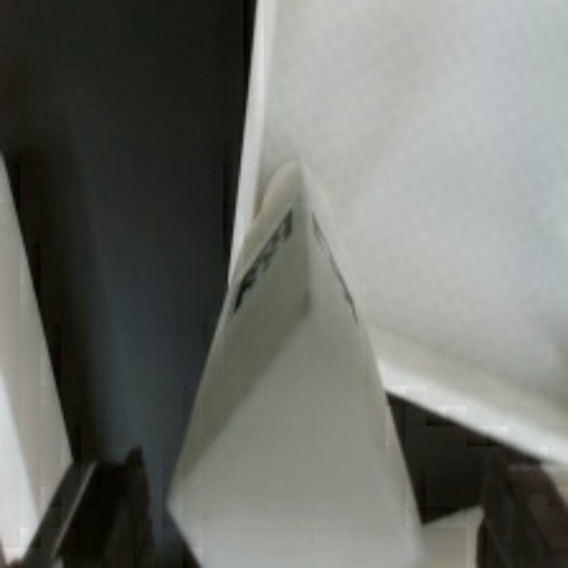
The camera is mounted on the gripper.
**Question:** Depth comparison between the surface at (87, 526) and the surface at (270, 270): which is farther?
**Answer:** surface at (270, 270)

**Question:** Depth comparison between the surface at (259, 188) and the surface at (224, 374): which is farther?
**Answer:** surface at (259, 188)

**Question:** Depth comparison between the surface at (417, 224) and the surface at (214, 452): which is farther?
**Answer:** surface at (417, 224)

